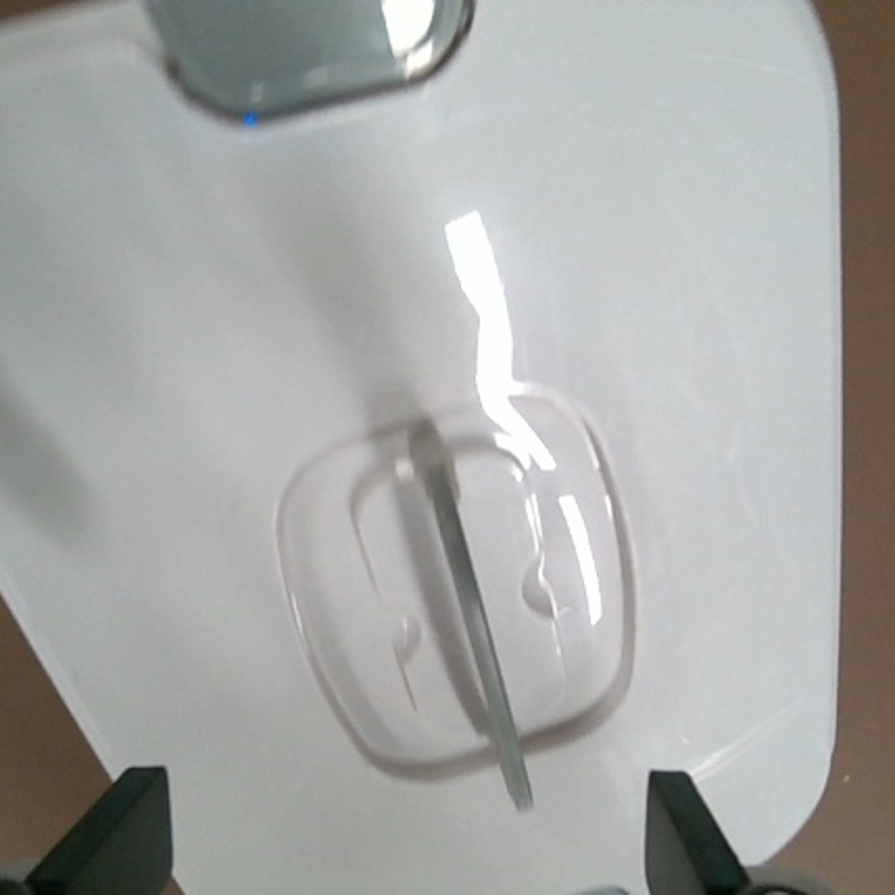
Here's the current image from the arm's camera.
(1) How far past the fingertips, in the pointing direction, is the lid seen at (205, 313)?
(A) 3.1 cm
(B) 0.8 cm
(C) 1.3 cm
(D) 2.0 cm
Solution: (A)
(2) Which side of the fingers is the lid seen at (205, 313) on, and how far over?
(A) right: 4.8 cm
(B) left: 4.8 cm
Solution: (B)
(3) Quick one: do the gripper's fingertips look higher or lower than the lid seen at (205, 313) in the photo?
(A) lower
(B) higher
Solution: (A)
